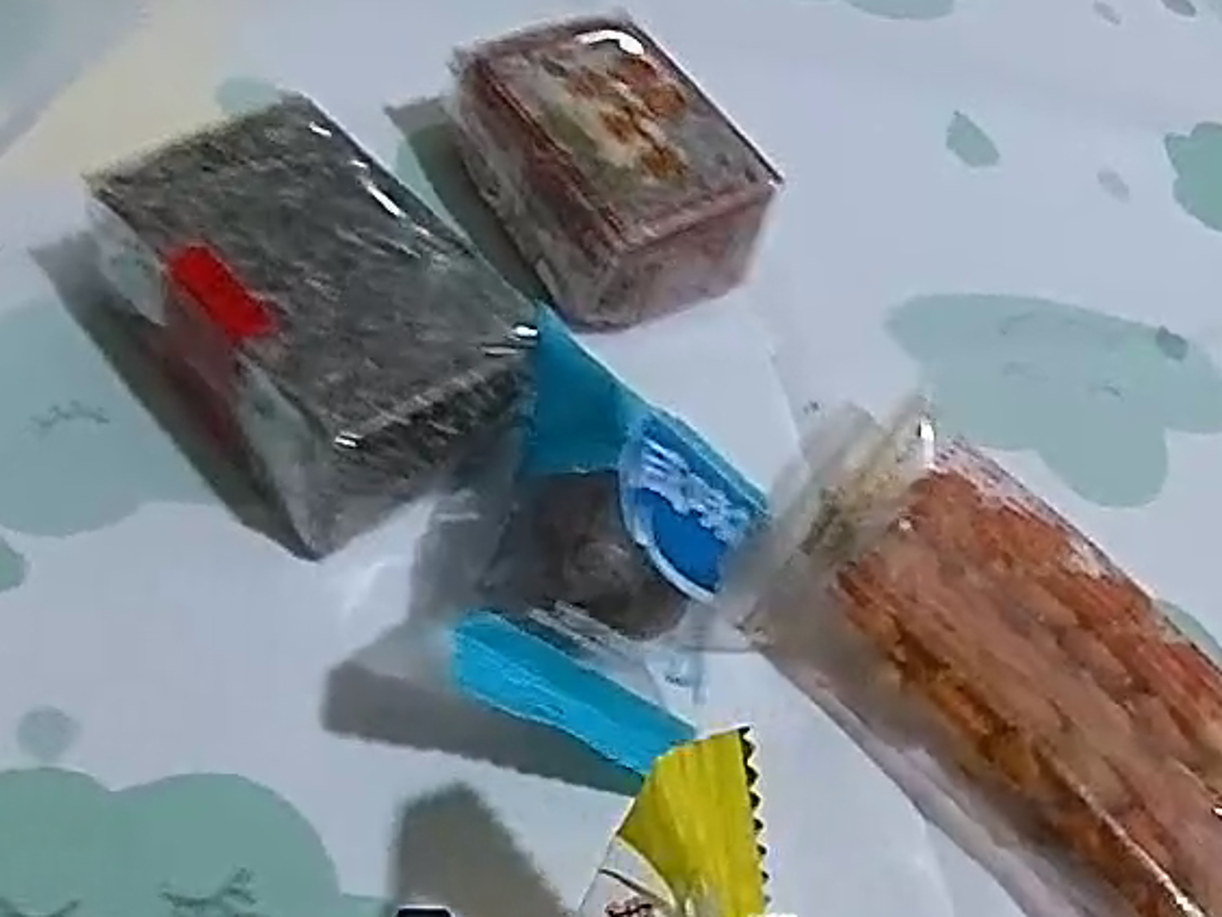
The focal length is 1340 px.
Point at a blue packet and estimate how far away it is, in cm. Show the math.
Position in the image: (625, 527)
Opposite edges: (507, 518), (725, 584)
Apparent size = sqrt((725 - 507)^2 + (584 - 518)^2) = 228 px
True size: about 2.7 cm
Distance = focal length * true size / apparent size = 1340 * 2.7 / 228 = 15.9 cm
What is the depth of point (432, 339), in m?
0.161
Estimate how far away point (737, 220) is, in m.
0.193
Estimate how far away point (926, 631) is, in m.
0.168
